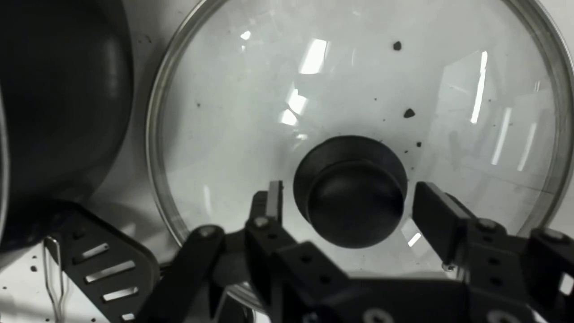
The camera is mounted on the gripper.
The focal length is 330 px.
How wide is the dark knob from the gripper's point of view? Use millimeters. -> 62 millimetres
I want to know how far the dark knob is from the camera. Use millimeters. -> 164 millimetres
